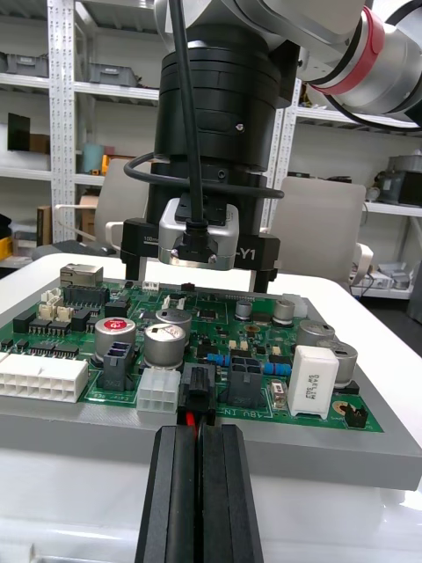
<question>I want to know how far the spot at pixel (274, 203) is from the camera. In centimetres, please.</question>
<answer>The camera is 241.5 centimetres from the spot at pixel (274, 203).</answer>
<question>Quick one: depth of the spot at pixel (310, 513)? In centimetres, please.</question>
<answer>That's 12.7 centimetres.</answer>
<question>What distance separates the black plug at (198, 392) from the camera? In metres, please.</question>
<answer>About 0.123 metres from the camera.</answer>
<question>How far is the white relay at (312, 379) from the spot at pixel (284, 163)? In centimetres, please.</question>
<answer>My estimate is 247.8 centimetres.</answer>
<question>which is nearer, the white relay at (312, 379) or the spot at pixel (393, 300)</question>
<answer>That would be the white relay at (312, 379).</answer>
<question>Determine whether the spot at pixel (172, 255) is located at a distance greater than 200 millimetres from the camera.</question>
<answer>No</answer>
